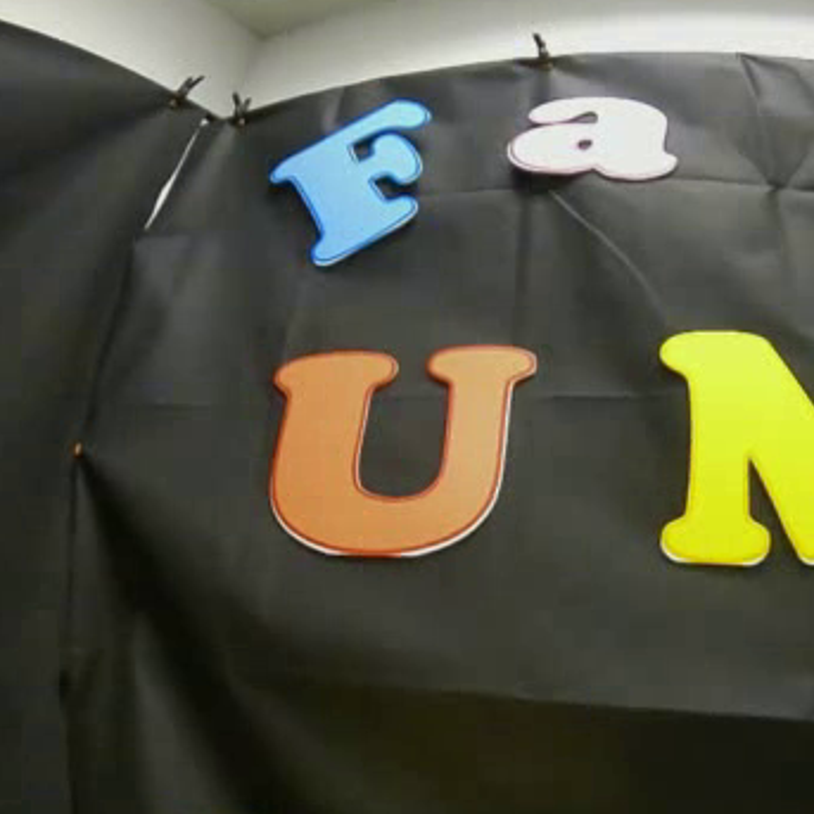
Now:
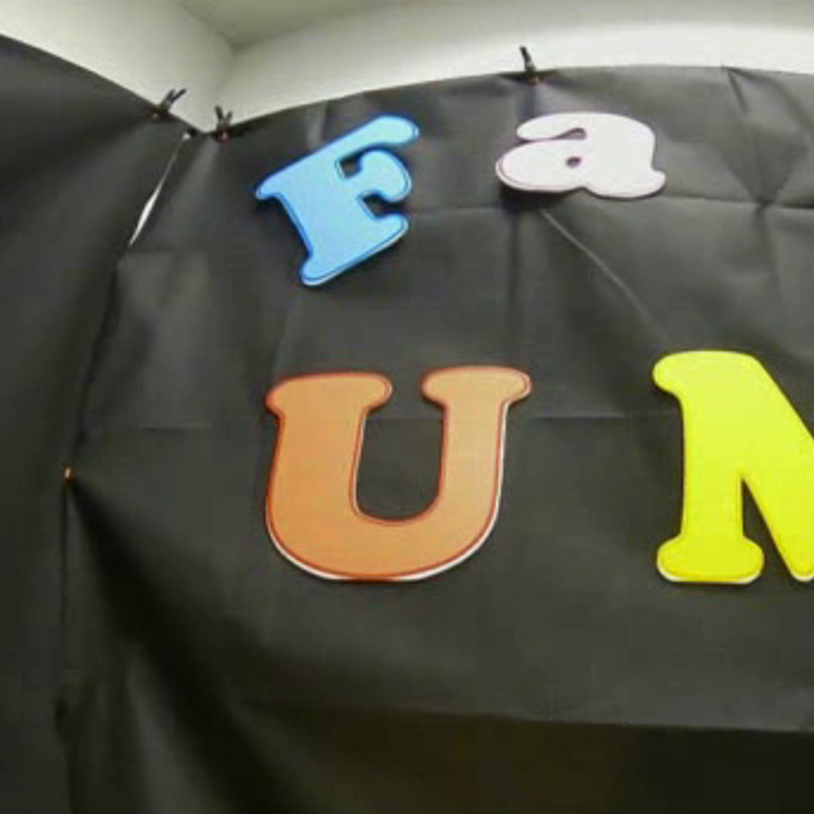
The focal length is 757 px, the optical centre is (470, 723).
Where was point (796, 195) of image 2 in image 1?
[810, 179]
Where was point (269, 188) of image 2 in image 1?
[283, 171]
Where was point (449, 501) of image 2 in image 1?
[452, 479]
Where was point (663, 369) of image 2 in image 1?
[671, 349]
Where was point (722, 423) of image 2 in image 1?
[730, 403]
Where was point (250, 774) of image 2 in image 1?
[249, 750]
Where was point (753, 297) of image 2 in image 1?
[764, 279]
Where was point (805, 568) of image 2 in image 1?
[813, 551]
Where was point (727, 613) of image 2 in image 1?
[731, 596]
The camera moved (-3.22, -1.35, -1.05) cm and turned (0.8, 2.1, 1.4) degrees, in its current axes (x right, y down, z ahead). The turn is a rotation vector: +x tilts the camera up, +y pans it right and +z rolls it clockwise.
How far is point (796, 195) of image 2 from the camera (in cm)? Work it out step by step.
Same point in image 1: (810, 179)
Lens distortion: too large to triangulate
Depth ≈ 73.3 cm
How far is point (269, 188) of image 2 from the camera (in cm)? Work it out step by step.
Same point in image 1: (283, 171)
Lens distortion: too large to triangulate
Depth ≈ 85.2 cm
